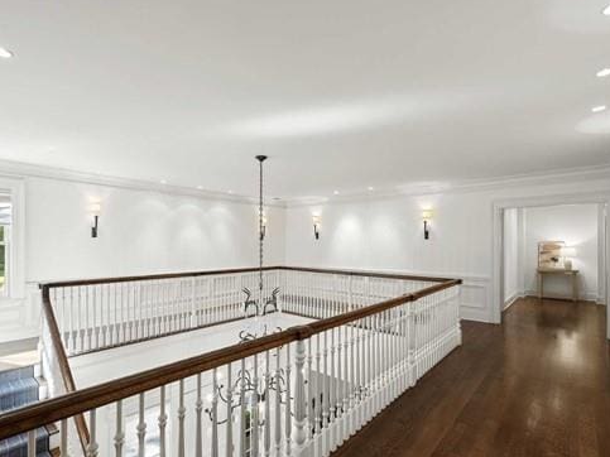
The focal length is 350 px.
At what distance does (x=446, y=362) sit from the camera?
4.32 m

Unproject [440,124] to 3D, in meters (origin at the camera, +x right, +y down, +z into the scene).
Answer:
(1.39, -1.06, 3.66)

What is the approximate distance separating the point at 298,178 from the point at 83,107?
154 inches

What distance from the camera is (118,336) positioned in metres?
4.77

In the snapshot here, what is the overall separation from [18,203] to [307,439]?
5.65 meters

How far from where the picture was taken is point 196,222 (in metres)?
7.76

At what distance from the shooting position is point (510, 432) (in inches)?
106

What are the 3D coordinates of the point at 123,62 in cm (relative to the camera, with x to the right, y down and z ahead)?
(-123, -112, 241)

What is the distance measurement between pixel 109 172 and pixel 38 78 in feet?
11.9

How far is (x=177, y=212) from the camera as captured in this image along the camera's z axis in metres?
7.41

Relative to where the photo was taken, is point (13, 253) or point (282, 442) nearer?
point (282, 442)

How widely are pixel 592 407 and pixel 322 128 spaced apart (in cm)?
370

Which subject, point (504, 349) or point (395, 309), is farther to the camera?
point (504, 349)

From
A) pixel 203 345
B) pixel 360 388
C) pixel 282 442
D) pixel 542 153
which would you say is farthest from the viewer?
pixel 203 345

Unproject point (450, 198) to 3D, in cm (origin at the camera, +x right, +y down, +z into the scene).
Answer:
(291, -58, 707)

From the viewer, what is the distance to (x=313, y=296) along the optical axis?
22.2 ft

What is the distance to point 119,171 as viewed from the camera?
5.91 meters

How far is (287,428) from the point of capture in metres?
2.18

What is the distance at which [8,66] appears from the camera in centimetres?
246

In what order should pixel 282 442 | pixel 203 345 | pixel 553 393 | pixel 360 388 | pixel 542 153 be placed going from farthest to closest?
1. pixel 203 345
2. pixel 542 153
3. pixel 553 393
4. pixel 360 388
5. pixel 282 442

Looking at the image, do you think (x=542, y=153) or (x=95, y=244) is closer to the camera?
(x=542, y=153)

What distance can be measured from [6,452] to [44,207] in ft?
12.3

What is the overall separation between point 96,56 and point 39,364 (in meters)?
3.77
